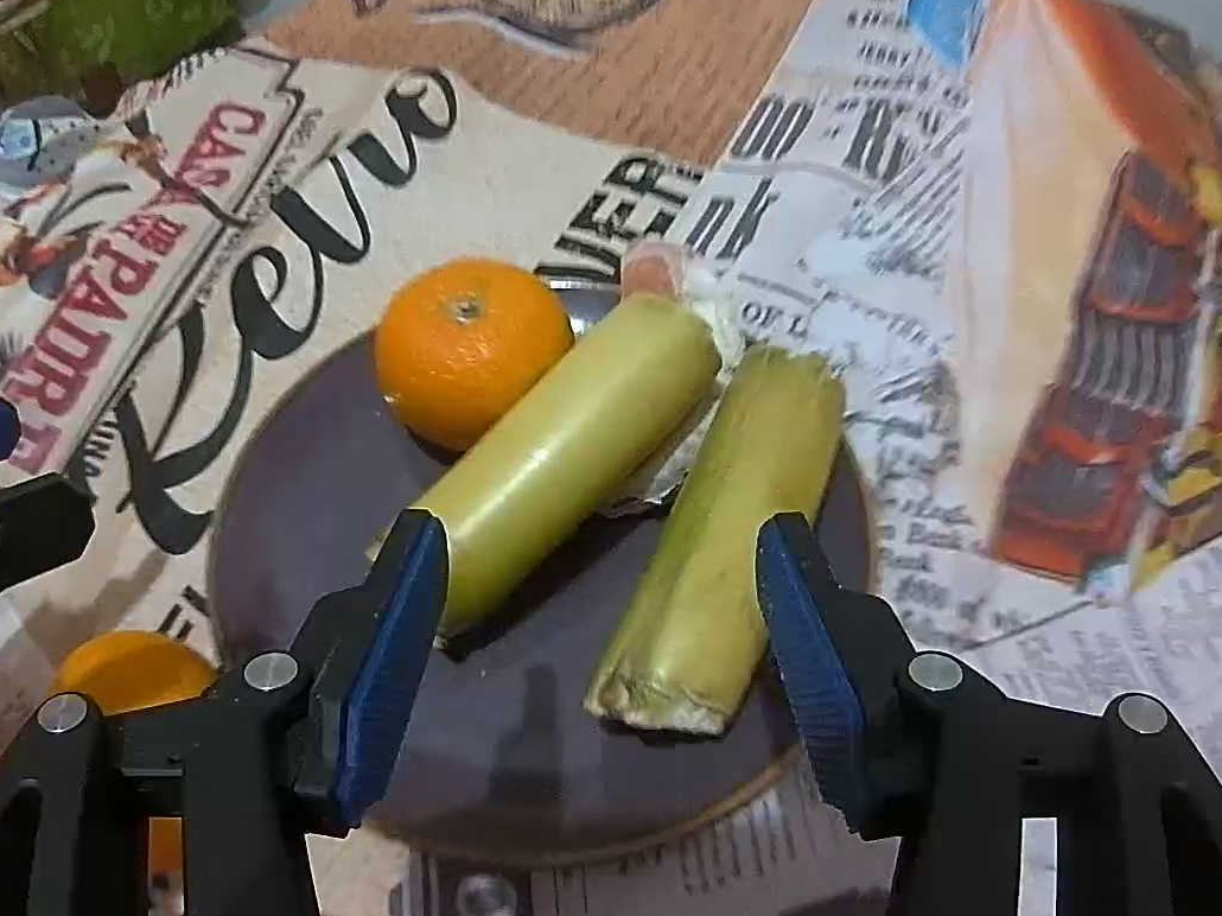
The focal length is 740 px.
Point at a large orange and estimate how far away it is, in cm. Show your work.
Pixel: (463, 341)
Edges: (394, 409), (530, 272)
Apparent size = √((530 - 394)² + (409 - 272)²) = 193 px
Real size ≈ 6.0 cm
Depth = focal length × real size / apparent size = 740 × 6.0 / 193 = 23.0 cm
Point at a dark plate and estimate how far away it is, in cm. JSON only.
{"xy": [509, 774], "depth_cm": 16.3}
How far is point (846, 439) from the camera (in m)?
0.214
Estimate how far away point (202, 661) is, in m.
0.158
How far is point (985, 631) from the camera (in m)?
0.179
